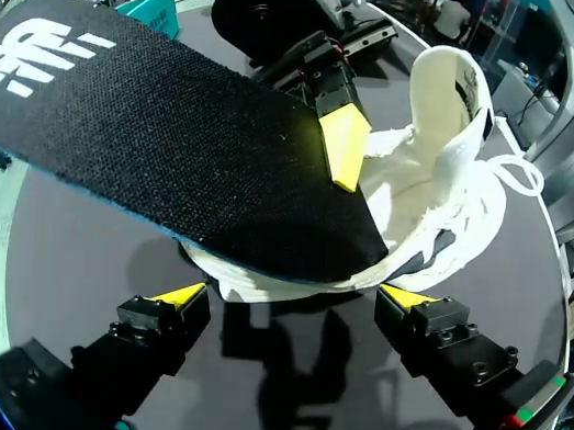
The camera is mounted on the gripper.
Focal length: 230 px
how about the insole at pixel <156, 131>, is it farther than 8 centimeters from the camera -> no
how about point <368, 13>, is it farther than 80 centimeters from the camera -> no
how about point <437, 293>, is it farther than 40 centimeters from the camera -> no
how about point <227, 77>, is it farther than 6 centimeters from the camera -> yes
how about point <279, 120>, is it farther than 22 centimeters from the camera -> no
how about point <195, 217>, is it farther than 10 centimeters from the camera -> no
